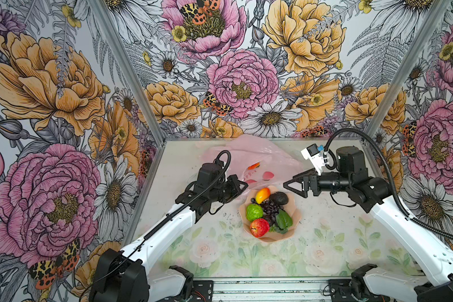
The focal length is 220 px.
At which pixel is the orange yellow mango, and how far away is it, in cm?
(262, 194), 92.0 cm
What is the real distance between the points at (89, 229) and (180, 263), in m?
0.331
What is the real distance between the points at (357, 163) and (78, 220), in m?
0.859
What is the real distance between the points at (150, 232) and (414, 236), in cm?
55.6
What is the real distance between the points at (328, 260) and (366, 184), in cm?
44.7
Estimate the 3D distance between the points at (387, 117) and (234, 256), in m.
0.992
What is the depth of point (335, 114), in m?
1.168
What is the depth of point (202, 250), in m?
0.849
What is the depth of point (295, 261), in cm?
82.1
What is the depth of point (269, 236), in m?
0.861
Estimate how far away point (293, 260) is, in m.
0.825
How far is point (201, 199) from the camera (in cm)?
60.1
